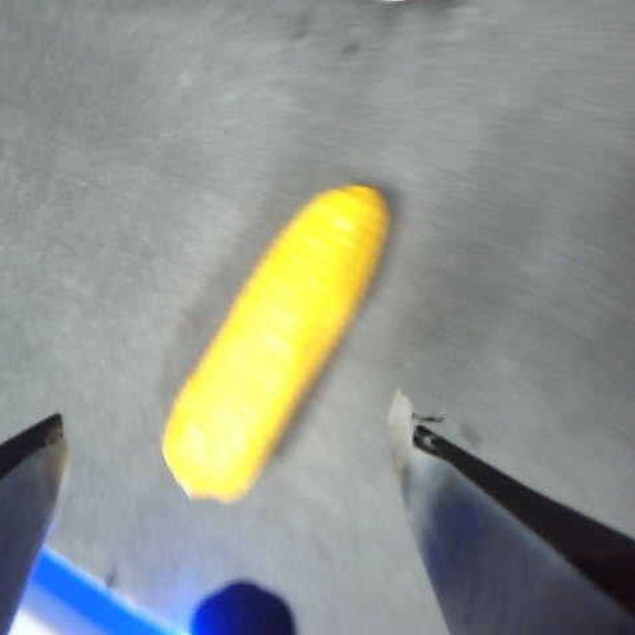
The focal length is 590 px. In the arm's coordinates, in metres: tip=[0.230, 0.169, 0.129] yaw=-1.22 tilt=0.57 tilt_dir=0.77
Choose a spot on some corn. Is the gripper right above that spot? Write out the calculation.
Corn: at (279, 343)
Going straight down, the gripper lands at: (303, 417)
Offset right in the picture ≈ -0.005 m
Offset up in the picture ≈ 0.028 m
Picture right, in the arm's axes = (cos(yaw), sin(yaw)) = (cos(-1.22), sin(-1.22)) = (0.344, -0.939)
Picture up, in the arm's axes = (-sin(yaw), cos(yaw)) = (0.939, 0.344)
Move = offset right × picture right + offset up × picture up = -0.005 × (0.344, -0.939) + 0.028 × (0.939, 0.344) = (0.025, 0.014) m
New position = tip + move = (0.230, 0.169) + (0.025, 0.014) = (0.255, 0.183) m
Length of the move = √(0.025² + 0.014²) = 0.029 m
Lined up (within 0.02 m)? 0.029 ≥ 0.02, so no
